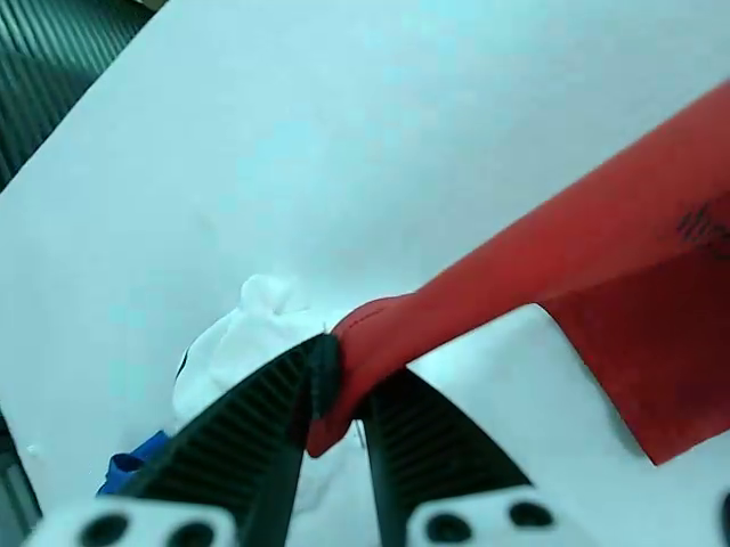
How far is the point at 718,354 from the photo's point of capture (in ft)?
0.770

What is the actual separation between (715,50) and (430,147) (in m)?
0.143

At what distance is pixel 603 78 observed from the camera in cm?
26.1

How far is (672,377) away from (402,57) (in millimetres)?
222

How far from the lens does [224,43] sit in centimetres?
35.0

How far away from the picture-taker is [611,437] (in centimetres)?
26.8

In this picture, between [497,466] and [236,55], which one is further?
[236,55]

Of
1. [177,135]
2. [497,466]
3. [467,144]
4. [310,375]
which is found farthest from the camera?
[177,135]

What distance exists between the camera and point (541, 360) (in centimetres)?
28.0

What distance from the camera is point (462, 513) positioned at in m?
0.075

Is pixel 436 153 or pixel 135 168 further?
pixel 135 168

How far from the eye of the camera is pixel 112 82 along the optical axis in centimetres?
39.3

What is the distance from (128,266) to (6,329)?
165 millimetres

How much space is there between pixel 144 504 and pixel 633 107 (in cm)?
27.1

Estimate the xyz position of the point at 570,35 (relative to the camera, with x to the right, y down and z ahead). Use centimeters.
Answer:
(10.6, -12.2, 26.6)

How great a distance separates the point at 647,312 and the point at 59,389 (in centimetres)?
44.4

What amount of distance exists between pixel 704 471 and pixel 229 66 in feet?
1.190

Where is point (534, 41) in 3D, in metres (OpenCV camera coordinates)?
(0.089, -0.122, 0.273)

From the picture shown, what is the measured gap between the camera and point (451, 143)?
0.293 meters

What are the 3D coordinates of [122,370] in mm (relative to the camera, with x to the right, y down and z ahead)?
(-191, 77, 407)

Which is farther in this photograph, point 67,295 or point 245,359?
point 67,295

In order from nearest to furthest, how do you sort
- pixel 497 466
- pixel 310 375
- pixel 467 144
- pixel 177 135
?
pixel 497 466, pixel 310 375, pixel 467 144, pixel 177 135

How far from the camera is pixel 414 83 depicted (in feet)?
0.982
